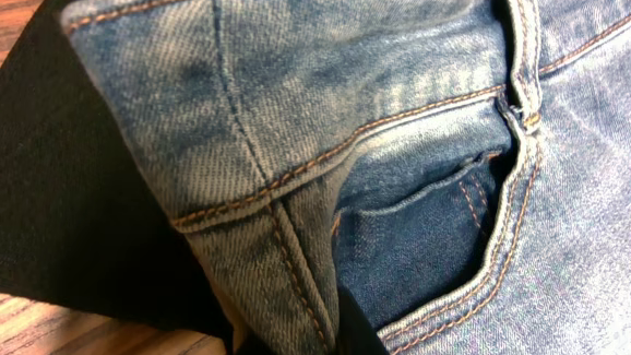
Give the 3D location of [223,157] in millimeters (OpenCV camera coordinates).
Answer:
(-19, -4, 72)

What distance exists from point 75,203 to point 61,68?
4.0 centimetres

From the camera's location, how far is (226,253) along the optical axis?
0.073 meters

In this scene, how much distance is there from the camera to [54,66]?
0.102 meters

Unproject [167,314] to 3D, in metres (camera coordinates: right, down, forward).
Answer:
(-0.046, 0.043, 0.109)

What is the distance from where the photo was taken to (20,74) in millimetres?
99

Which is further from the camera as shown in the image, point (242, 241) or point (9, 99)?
point (9, 99)

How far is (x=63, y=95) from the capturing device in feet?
0.334

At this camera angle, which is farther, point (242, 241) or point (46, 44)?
point (46, 44)

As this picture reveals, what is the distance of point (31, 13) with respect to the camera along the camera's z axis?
0.343 ft

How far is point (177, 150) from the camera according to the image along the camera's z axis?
2.83 inches

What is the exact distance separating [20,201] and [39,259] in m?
0.017

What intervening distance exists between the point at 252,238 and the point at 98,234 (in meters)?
0.060

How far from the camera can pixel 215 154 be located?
2.84 inches

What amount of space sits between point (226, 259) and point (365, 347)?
3.2 centimetres

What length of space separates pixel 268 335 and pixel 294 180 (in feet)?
0.100

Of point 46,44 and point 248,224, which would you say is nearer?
point 248,224

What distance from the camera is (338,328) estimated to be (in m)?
0.071

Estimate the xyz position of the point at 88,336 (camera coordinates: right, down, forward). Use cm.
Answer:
(-6.7, 4.7, 10.2)

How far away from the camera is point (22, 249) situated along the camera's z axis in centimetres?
9.6
